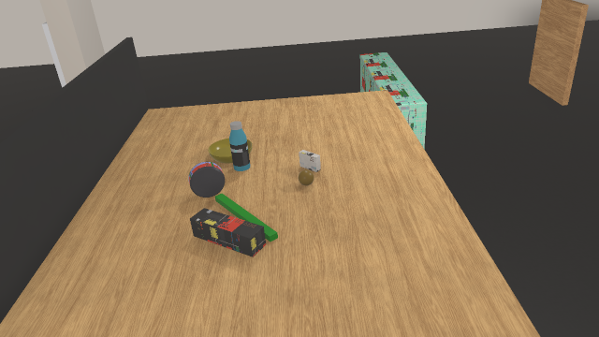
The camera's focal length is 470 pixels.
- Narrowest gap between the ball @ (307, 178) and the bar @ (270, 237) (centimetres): 16.5 centimeters
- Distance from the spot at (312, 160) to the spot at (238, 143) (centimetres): 19.8 centimeters
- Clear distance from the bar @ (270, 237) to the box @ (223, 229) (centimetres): 1.2 centimeters
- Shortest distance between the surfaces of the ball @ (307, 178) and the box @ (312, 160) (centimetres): 4.6 centimeters
